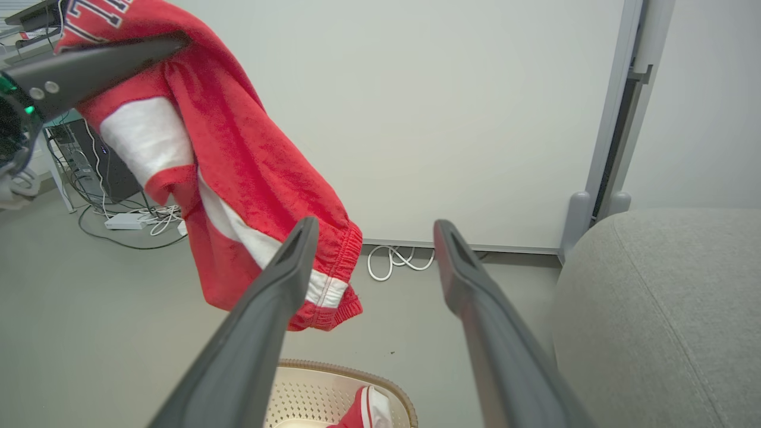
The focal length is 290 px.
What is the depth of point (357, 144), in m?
0.70
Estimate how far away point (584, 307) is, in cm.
35.7
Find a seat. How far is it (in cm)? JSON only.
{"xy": [666, 297], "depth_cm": 26.0}
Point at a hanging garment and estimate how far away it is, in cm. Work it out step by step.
Position in the image: (238, 179)
Opposite edges: (152, 198), (271, 119)
Span in pixels = sqrt((271 - 152)**2 + (198 - 119)**2) = 143 px
Physical span ~ 7.0 cm
Depth = focal length * physical span / span in pixels = 290 * 7.0 / 143 = 14.2 cm
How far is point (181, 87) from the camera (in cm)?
14.2
